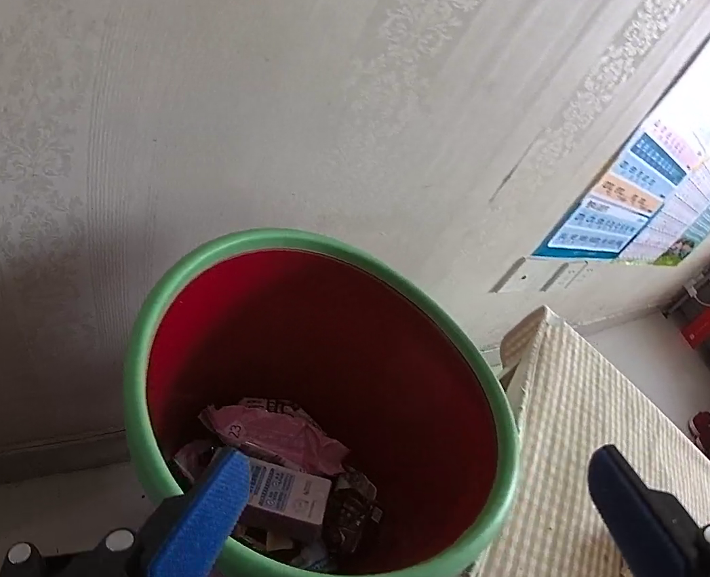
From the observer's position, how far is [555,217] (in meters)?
0.585

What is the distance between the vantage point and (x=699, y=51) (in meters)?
0.369

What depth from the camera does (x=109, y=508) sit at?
0.494 metres

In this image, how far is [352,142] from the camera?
341 millimetres

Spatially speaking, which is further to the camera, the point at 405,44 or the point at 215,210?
the point at 215,210

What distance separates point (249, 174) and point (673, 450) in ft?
1.766

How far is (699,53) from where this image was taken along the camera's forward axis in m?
0.371

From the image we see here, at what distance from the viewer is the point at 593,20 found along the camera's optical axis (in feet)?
0.989

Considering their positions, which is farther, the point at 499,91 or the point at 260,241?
the point at 499,91

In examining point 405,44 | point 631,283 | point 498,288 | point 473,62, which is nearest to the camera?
point 405,44

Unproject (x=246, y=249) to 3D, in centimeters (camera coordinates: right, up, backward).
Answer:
(-7.4, 2.7, -27.6)

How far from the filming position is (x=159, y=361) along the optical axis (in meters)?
0.230

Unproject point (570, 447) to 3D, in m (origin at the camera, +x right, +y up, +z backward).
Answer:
(0.181, -0.133, -0.301)

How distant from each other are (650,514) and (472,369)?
232 mm

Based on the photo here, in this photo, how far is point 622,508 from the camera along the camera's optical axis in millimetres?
72

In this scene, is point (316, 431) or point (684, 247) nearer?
point (316, 431)

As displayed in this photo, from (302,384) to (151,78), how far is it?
0.987 ft

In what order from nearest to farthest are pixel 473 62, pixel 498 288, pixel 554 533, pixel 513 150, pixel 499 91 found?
pixel 554 533 < pixel 473 62 < pixel 499 91 < pixel 513 150 < pixel 498 288

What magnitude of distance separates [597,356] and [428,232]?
0.248 meters

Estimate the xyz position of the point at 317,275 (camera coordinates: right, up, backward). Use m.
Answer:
(-0.029, 0.010, -0.323)

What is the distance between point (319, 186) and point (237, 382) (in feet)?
0.638

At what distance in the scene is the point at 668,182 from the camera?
0.663m

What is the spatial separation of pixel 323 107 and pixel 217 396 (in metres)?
0.267
